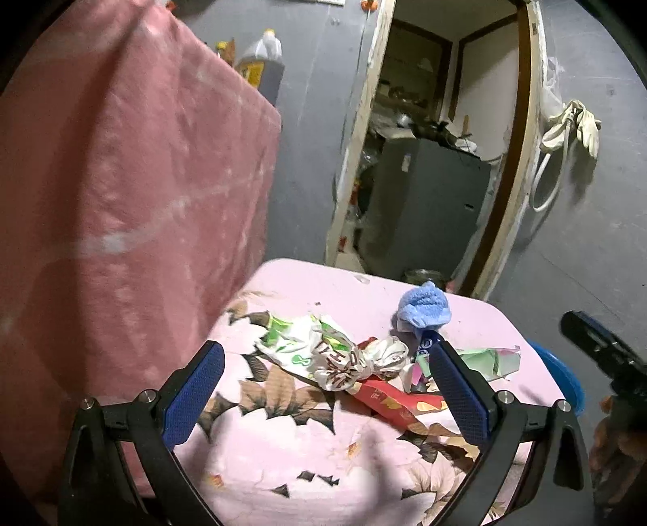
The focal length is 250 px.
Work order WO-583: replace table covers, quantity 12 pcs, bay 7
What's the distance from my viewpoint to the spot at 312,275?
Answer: Approximately 36.5 cm.
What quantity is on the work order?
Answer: 12 pcs
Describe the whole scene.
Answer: A gripper with two dark jaws and blue pads reaches toward a table with a pink floral cover, where crumpled wrappers and a bunched cloth lie in a pile. Pink fabric hangs on the left, and a doorway in the grey wall behind shows a cluttered room. A pair of pale gloves hangs on the wall to the right.
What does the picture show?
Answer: A two-jawed gripper is in front of a pink floral table holding crumpled wrappers and a small cloth, with an open doorway behind.
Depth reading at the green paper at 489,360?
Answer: Maybe 17.0 cm.
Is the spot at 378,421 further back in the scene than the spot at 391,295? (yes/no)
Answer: No
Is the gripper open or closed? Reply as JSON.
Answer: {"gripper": "open"}
